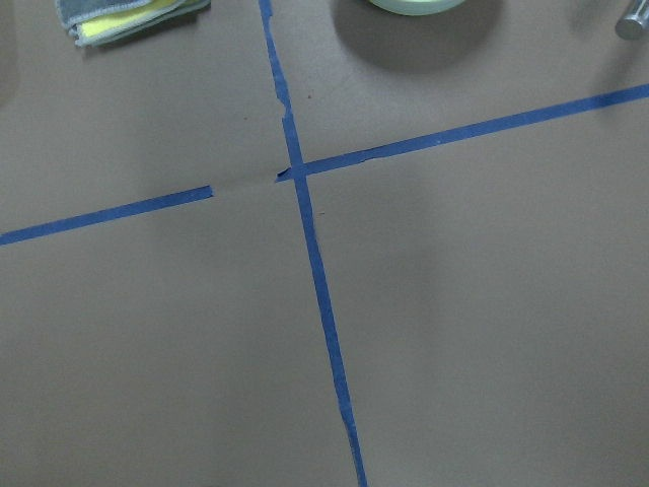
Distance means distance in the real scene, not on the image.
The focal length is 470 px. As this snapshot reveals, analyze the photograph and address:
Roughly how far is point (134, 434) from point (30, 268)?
0.161 m

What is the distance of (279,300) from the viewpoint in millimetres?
368

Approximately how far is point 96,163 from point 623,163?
415 millimetres

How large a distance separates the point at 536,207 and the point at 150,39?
1.117 ft

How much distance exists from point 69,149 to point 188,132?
10.3cm

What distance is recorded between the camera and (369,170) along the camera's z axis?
368 millimetres

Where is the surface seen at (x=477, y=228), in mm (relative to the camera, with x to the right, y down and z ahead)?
(115, -10, 358)

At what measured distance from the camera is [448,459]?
0.348 meters

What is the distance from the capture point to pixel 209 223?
37.7 cm

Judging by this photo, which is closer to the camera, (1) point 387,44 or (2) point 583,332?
(2) point 583,332

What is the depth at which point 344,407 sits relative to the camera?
0.358 metres

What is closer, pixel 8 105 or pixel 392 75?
pixel 392 75

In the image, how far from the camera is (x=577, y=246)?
1.149 ft

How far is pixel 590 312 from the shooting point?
0.346 meters

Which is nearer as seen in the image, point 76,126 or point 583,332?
point 583,332

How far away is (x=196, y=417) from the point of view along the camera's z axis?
0.367m

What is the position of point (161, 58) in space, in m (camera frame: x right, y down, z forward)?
(-0.137, -0.153, 0.390)

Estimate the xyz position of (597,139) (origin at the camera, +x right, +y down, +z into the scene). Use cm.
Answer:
(20.6, -7.8, 35.4)

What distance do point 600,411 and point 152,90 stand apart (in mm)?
428

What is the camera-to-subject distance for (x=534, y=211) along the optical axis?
1.164 ft

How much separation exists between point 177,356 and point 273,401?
0.274 ft
